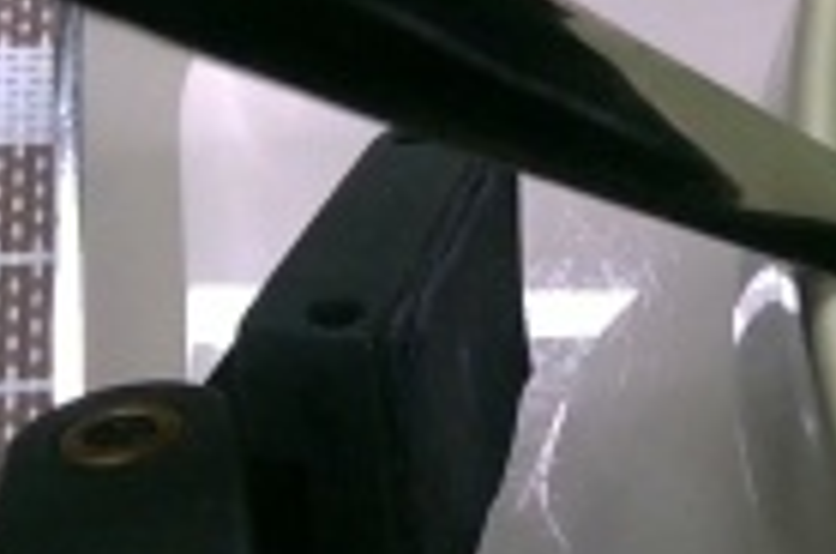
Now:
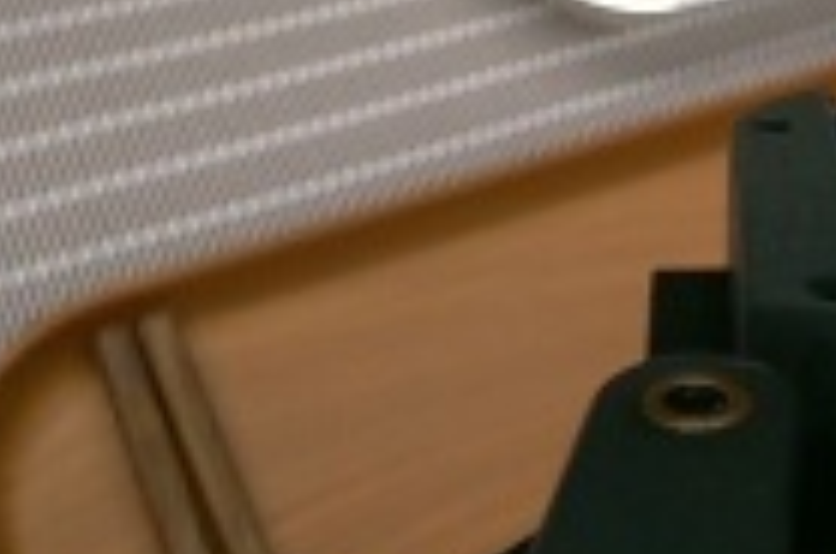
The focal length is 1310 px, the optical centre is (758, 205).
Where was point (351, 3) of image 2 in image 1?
out of view
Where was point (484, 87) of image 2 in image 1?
out of view
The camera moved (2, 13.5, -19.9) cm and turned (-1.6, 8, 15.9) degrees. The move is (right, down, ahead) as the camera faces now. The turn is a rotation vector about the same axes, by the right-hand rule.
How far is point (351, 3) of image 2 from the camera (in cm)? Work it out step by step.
In image 1: out of view, so can't triangulate
Depth ≈ 27.6 cm
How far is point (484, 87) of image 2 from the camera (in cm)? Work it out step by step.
In image 1: out of view, so can't triangulate
Depth ≈ 27.6 cm
